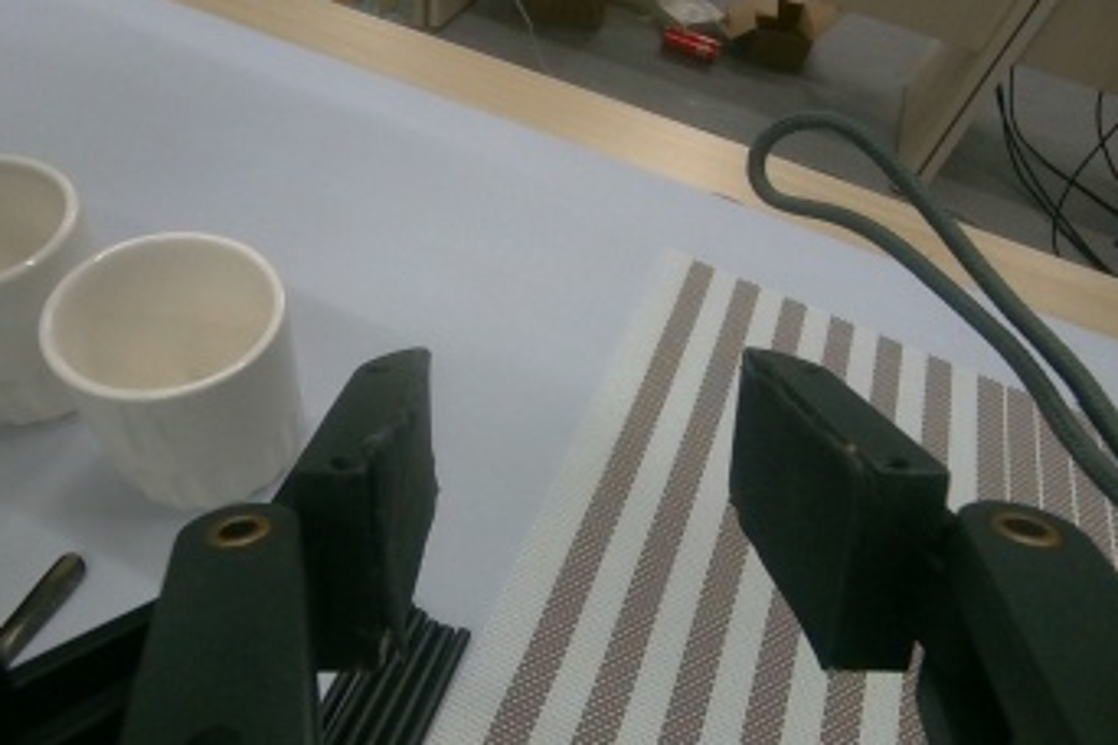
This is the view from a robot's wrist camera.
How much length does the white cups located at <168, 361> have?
about 83 millimeters
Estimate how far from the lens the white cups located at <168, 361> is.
about 240 millimeters
